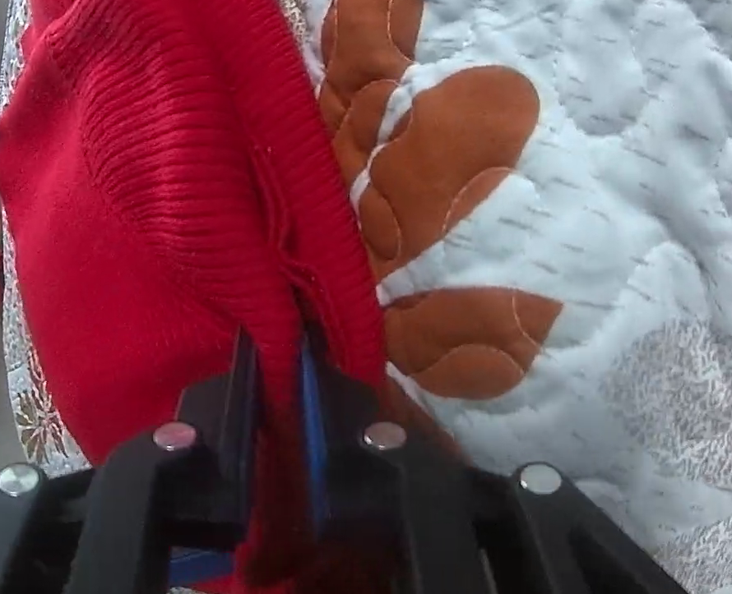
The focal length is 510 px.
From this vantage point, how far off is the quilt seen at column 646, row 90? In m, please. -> 0.076
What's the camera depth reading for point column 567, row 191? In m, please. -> 0.090
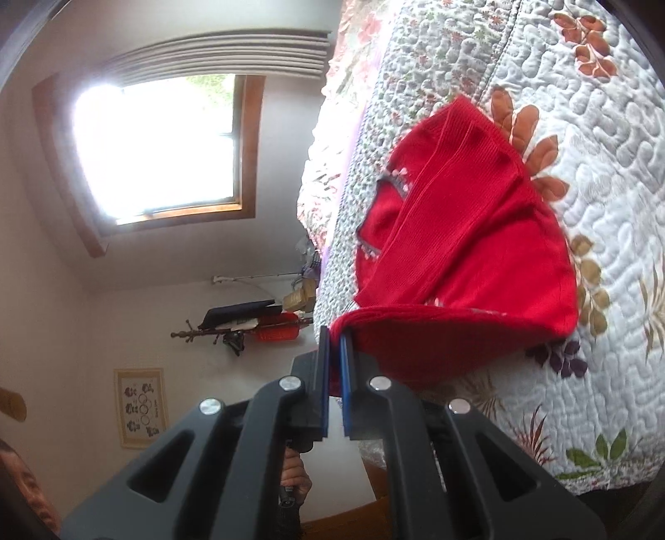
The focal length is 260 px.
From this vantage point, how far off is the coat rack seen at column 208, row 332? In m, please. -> 2.219
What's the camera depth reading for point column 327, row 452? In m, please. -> 2.152
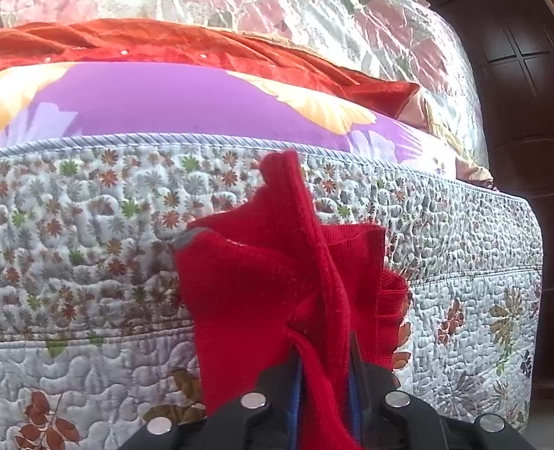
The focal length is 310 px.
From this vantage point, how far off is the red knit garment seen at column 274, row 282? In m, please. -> 0.129
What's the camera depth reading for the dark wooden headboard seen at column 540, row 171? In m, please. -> 0.779
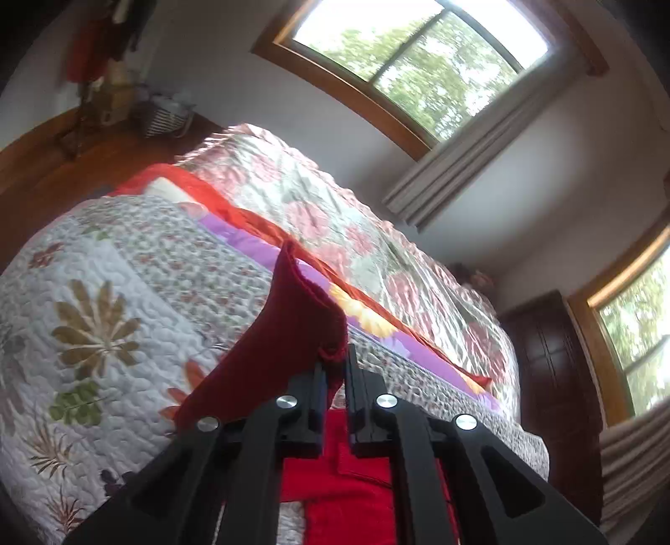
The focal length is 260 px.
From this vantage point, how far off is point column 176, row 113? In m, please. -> 1.264
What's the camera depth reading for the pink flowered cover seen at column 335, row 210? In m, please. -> 1.117
